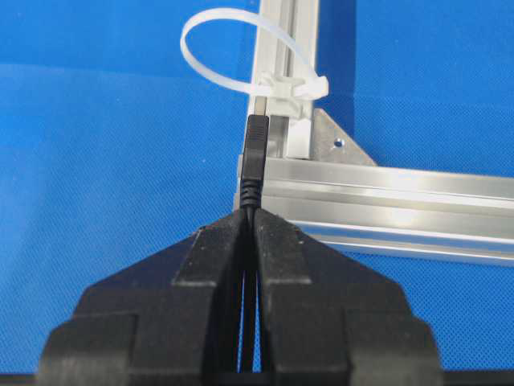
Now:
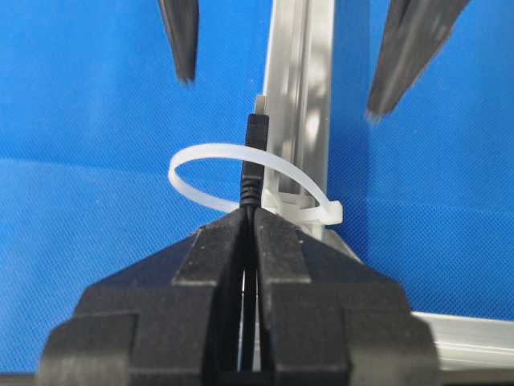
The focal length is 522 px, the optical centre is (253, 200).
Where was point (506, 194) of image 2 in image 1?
[476, 89]
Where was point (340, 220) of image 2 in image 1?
[326, 93]
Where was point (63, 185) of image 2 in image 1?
[86, 88]
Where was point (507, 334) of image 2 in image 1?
[470, 184]
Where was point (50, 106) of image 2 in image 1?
[73, 25]
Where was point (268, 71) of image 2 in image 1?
out of view
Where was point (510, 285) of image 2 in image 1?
[479, 161]
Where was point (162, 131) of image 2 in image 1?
[172, 44]
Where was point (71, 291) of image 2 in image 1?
[96, 172]
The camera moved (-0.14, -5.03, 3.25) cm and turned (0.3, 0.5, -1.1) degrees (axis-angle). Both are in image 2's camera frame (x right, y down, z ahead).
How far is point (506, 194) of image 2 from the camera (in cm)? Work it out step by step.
Match in image 1: (476, 89)
Lens distortion: small
With the camera's turn undone = (476, 89) rotated by (-0.3, -0.5, 1.1) degrees = (472, 96)
Shift in y = 96 - 194 = -98 px
Pixels from centre = 96 - 200 = -104 px
Depth = (focal length * move down - pixels from centre * move ahead) / shift = (522 * (-5.03) - (-104) * 3.25) / (-98) = (-2625.66 - (-338)) / (-98) = -2287.66 / (-98) = 23.3 cm
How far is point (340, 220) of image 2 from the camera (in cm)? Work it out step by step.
Match in image 1: (326, 93)
Lens distortion: small
With the camera's turn undone = (326, 93) rotated by (-0.3, -0.5, 1.1) degrees = (323, 97)
Shift in y = 97 - 220 = -123 px
Pixels from centre = 97 - 200 = -103 px
Depth = (focal length * move down - pixels from centre * move ahead) / shift = (522 * (-5.03) - (-103) * 3.25) / (-123) = (-2625.66 - (-334.75)) / (-123) = -2290.91 / (-123) = 18.6 cm
